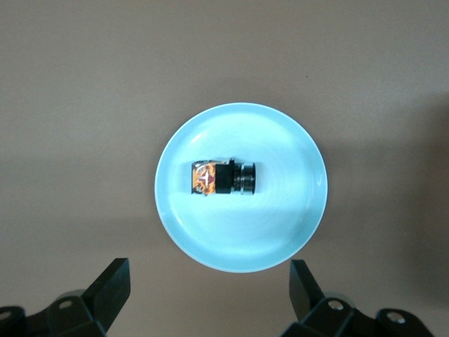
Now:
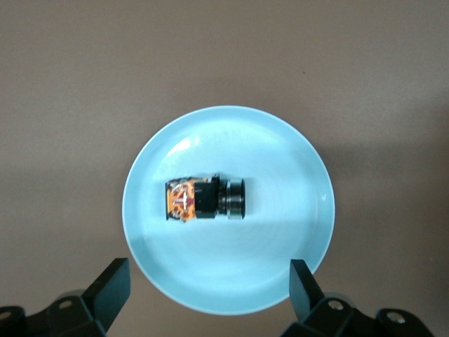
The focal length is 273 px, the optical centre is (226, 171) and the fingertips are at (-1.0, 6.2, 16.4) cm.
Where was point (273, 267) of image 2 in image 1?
[273, 238]
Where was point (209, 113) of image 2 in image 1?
[227, 108]
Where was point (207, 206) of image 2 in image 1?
[225, 183]
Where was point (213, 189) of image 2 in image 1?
[230, 170]
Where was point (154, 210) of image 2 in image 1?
[180, 186]
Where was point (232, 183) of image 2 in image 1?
[245, 166]
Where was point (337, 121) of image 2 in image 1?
[333, 118]
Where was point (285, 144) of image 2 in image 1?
[289, 136]
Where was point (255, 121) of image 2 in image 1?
[266, 116]
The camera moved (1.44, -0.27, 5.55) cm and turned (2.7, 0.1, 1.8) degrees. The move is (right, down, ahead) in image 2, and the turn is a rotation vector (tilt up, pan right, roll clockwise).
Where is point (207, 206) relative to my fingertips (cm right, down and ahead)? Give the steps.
In image 1: (225, 183)
Lens distortion: small
With the camera's turn undone = (225, 183) rotated by (-2.7, -0.1, -1.8) degrees = (225, 196)
Parallax in x = 225 - 207 = 18 px
Pixels from centre = 225 - 226 = -1 px
Depth = (focal length × move right - pixels from centre × move ahead) / parallax = (273 × 1.44 - (-1) × 5.55) / 18 = (393.12 - (-5.55)) / 18 = 398.67 / 18 = 22.1 cm
Right of the camera = (x - centre x) × depth / focal length = (207 - 226) × 22.1 / 273 = -1.5 cm
Down from the camera = (y - centre y) × depth / focal length = (206 - 171) × 22.1 / 273 = 2.8 cm
Offset = (right, down, depth) - fingertips = (-1.5, 2.8, 22.1) - (-1.0, 6.2, 16.4) = (-0.5, -3.4, 5.7) cm
Would the fingertips close on that exact spot? no
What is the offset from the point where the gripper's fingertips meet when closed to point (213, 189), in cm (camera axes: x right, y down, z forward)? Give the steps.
In image 1: (230, 170)
Lens distortion: small
With the camera's turn undone = (230, 170) rotated by (-2.7, -0.1, -1.8) degrees = (230, 183)
Parallax in x = 230 - 213 = 17 px
Pixels from centre = 230 - 226 = 4 px
Depth = (focal length × move right - pixels from centre × move ahead) / parallax = (273 × 1.44 - 4 × 5.55) / 17 = (393.12 - 22.2) / 17 = 370.92 / 17 = 21.8 cm
Right of the camera = (x - centre x) × depth / focal length = (213 - 226) × 21.8 / 273 = -1.0 cm
Down from the camera = (y - centre y) × depth / focal length = (189 - 171) × 21.8 / 273 = 1.4 cm
Offset = (right, down, depth) - fingertips = (-1.0, 1.4, 21.8) - (-1.0, 6.2, 16.4) = (0.0, -4.8, 5.4) cm
Would the fingertips close on that exact spot? no
